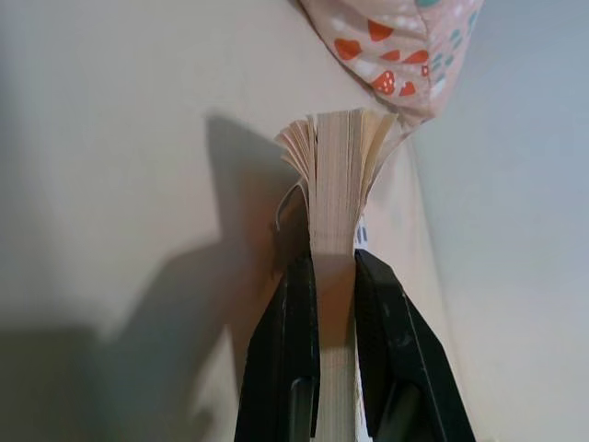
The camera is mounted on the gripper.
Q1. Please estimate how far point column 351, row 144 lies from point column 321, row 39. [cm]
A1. 25.1 cm.

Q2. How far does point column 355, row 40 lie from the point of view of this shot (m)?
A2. 0.310 m.

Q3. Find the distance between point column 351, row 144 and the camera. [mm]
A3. 114 mm.

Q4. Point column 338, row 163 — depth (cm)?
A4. 11.3 cm.

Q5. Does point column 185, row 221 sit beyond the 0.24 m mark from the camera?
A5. No.

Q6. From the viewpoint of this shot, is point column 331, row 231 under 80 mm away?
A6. No.

